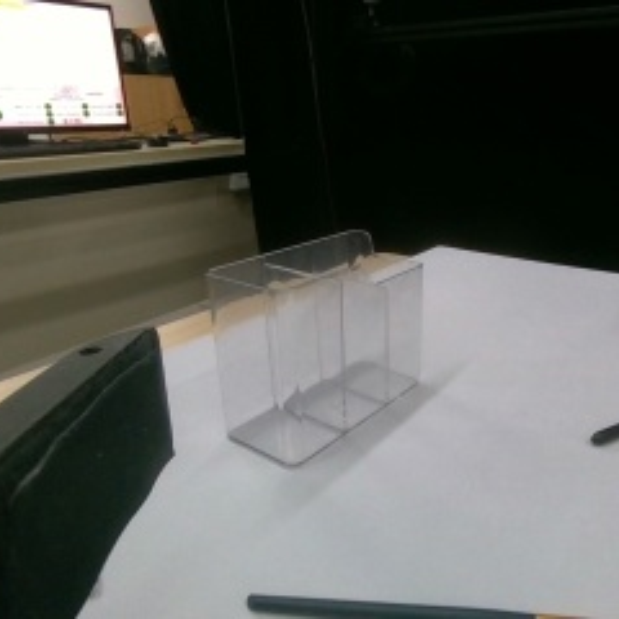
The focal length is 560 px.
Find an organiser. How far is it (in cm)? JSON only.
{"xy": [315, 341], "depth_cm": 29.0}
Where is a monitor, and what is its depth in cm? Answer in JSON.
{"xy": [6, 65], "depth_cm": 150.1}
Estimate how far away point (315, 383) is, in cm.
29.7
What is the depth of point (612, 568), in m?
0.234
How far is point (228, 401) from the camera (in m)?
0.315
